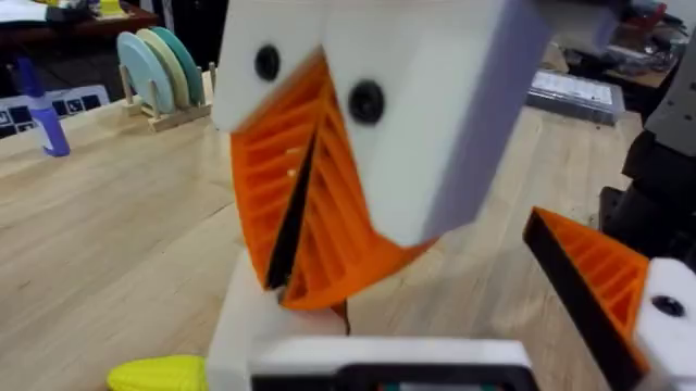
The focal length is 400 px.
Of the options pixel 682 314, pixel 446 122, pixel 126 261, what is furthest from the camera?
pixel 126 261

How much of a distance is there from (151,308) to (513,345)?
31.1 cm

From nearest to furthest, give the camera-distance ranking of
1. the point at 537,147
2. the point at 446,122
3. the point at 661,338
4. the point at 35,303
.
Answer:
the point at 446,122 → the point at 661,338 → the point at 35,303 → the point at 537,147

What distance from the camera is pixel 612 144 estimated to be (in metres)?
0.680

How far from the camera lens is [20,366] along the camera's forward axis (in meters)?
0.280

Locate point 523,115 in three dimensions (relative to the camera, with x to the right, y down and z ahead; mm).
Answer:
(335, -158, 743)

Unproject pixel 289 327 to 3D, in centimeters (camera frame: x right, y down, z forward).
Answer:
(-2.1, 4.8, 14.7)

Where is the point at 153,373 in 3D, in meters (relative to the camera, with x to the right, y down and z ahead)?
(-0.125, 0.113, 0.258)

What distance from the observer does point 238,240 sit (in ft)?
1.322

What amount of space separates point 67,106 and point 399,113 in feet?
5.278

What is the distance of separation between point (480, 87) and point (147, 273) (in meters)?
0.353

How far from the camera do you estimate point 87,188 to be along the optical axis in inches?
17.55

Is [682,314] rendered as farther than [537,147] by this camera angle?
No

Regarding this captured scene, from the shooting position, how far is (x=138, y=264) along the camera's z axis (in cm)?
36.5

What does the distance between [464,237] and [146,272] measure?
0.326 m

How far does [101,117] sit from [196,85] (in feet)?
0.485

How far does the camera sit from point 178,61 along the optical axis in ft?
1.808

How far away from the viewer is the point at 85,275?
0.349 m

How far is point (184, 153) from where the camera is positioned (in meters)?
0.523

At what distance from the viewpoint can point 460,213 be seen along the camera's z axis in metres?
0.112

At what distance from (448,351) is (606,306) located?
0.213 feet

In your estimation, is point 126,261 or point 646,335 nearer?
point 646,335
